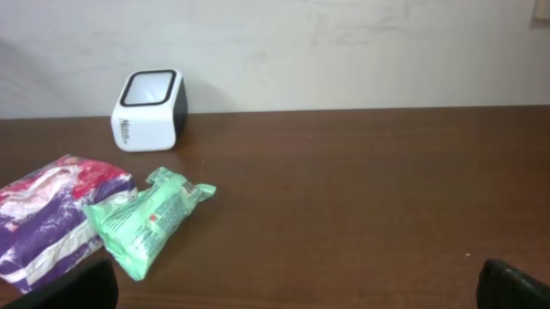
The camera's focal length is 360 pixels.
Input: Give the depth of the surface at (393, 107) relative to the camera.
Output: 24.2 inches, roughly.
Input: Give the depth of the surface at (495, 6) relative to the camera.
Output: 20.3 inches, roughly.
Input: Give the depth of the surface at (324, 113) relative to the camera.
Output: 24.4 inches, roughly.
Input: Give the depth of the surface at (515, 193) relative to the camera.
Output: 15.4 inches, roughly.
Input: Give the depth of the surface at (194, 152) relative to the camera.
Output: 21.0 inches, roughly.
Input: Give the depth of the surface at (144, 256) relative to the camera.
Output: 12.6 inches, roughly.
